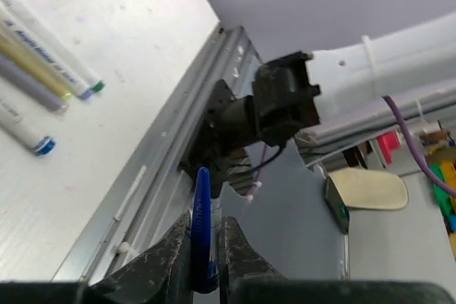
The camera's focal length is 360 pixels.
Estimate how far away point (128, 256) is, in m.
0.32
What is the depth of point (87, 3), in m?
0.36
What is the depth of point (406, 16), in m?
0.61
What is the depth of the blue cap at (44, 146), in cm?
26.2
